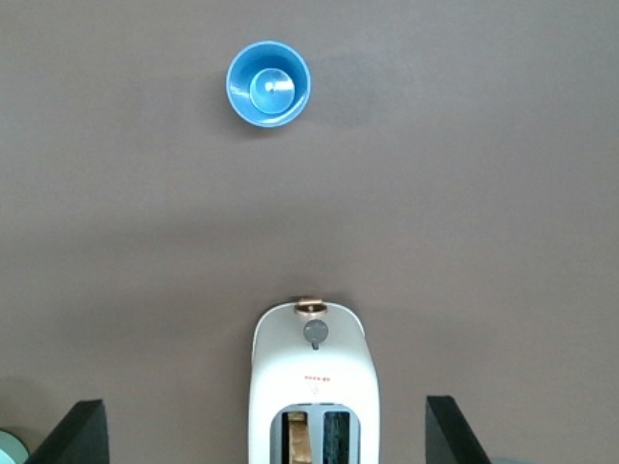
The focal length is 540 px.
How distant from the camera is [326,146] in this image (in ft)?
2.097

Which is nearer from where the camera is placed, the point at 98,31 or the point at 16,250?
the point at 98,31

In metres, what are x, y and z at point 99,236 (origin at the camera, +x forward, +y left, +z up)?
(0.655, 0.255, -0.005)

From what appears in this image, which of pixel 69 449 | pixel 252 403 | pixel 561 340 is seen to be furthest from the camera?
pixel 561 340

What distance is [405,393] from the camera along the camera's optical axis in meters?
0.706

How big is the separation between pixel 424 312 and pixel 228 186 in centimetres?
28.8

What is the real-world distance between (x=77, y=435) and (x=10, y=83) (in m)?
0.606

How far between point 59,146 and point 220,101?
7.83 inches

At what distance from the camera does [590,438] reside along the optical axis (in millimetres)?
725

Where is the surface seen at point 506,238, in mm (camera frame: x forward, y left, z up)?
(667, -242, -7)

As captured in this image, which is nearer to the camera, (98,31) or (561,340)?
(98,31)

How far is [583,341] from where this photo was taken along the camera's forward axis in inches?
27.43

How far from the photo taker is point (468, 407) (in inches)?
28.02

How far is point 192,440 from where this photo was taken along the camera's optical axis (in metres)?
0.713

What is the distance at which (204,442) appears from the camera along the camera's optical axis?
0.714 m

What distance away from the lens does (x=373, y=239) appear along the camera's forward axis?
663 mm

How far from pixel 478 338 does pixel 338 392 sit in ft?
0.824

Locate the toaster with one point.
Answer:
(313, 418)
